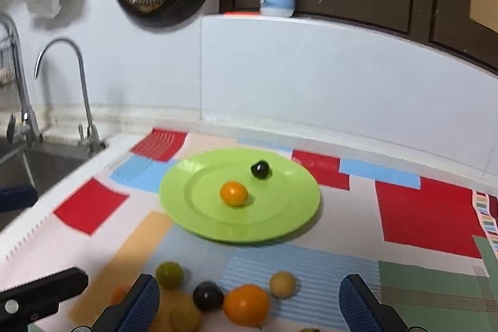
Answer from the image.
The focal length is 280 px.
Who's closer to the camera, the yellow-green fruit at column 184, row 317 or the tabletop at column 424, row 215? yellow-green fruit
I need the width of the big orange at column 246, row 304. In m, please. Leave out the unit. 0.039
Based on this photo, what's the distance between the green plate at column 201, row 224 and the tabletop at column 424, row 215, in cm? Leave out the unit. 33.6
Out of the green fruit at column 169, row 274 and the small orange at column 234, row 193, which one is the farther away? small orange
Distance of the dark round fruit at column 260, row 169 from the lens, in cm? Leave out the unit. 40.7
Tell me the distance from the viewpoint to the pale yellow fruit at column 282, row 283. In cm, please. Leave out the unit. 24.5
